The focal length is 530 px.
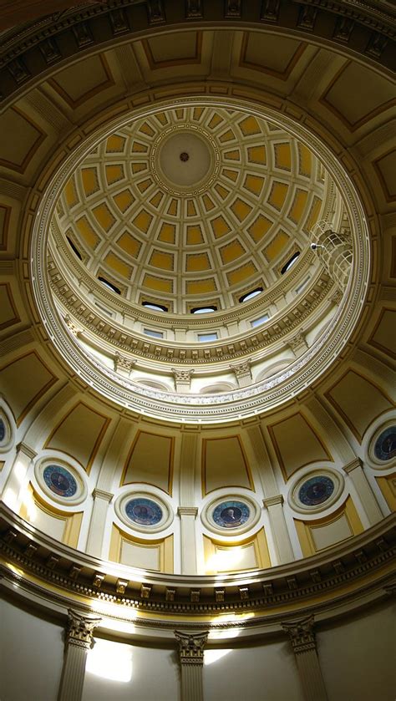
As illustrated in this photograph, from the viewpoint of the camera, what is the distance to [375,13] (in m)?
10.5

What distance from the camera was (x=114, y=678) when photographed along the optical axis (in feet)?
44.5

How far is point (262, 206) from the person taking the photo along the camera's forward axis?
99.8ft

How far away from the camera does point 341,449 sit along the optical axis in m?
18.5

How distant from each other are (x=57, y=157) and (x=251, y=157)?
1731 cm

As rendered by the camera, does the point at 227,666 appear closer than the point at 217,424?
Yes

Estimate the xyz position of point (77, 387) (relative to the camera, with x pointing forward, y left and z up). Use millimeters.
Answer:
(18656, 4259, -1297)

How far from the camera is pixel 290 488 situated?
61.3ft

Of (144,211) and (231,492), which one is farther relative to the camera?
(144,211)

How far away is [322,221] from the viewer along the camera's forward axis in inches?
965

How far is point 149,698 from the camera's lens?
13.5 meters

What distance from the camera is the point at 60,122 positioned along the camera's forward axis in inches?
592

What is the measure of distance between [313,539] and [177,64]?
14.7 metres

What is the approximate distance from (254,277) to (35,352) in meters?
15.4

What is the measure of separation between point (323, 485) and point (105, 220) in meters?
19.3

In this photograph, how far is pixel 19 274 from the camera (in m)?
16.6

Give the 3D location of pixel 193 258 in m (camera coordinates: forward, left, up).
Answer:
(31.77, 0.28, 5.52)

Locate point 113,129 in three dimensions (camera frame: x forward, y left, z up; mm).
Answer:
(16500, 2646, 6908)

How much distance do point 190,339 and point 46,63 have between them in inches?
680

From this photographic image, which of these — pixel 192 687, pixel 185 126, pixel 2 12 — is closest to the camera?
pixel 2 12

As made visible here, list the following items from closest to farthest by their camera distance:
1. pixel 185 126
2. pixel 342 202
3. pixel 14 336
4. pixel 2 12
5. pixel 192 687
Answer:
1. pixel 2 12
2. pixel 192 687
3. pixel 14 336
4. pixel 342 202
5. pixel 185 126

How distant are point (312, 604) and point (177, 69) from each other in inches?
609

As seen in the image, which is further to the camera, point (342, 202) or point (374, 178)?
point (342, 202)
